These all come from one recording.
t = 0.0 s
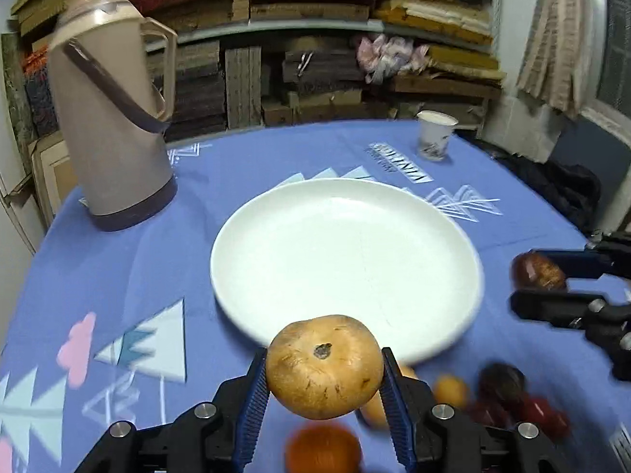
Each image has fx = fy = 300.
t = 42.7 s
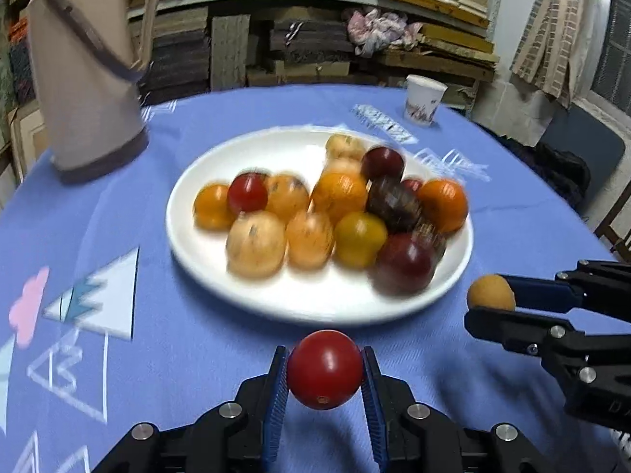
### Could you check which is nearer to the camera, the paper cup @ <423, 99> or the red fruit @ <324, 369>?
the red fruit

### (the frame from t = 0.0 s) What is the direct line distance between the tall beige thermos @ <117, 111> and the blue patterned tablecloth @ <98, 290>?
~8.6 inches

